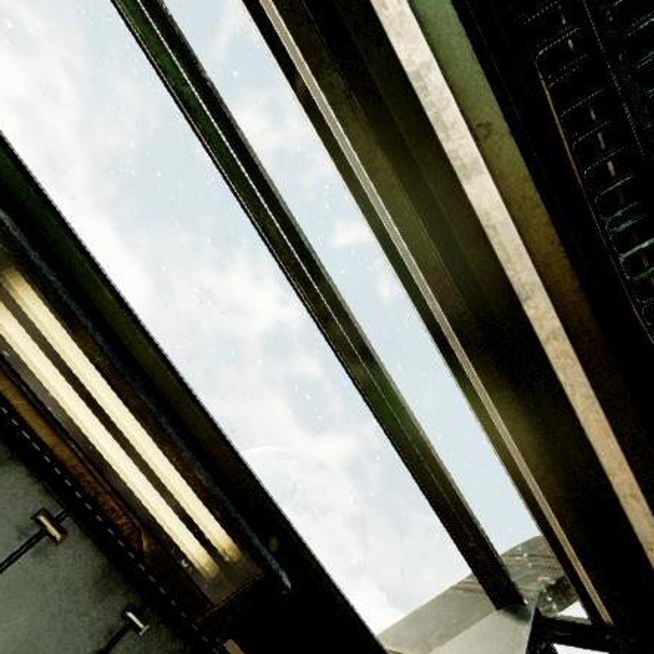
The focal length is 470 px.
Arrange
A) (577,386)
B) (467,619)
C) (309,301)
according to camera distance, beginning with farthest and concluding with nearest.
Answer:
1. (467,619)
2. (309,301)
3. (577,386)

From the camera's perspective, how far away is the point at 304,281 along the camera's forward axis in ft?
6.27

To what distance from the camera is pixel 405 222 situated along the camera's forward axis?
1.58 m

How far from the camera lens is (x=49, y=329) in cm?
174

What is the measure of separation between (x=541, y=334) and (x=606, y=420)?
371mm

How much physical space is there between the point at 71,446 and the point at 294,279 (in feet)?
3.46

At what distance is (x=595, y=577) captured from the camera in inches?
74.7

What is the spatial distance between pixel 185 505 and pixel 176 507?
0.30 feet

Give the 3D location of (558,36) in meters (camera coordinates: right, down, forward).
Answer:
(0.59, -0.73, 1.24)

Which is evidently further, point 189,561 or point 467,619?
point 467,619

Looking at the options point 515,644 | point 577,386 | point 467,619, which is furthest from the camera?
point 467,619

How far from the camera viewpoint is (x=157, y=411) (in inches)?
74.0

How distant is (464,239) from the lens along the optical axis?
150 centimetres

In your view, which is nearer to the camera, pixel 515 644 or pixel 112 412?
pixel 112 412

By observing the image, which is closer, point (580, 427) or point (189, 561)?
point (580, 427)

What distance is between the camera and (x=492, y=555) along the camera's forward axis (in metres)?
2.16

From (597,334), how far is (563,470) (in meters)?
0.60

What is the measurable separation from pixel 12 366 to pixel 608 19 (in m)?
2.13

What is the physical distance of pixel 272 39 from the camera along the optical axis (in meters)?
1.52

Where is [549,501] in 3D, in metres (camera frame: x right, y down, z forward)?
(0.89, 0.70, 1.83)

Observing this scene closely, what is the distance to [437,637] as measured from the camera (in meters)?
2.32

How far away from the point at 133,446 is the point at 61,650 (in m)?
0.78

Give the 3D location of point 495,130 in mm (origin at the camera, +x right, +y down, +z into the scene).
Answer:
(460, -530, 1312)
